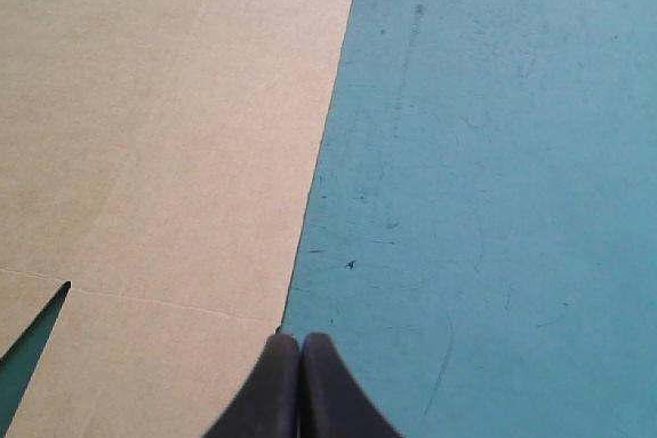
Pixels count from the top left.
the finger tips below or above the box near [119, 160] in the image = below
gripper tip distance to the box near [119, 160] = 22 centimeters
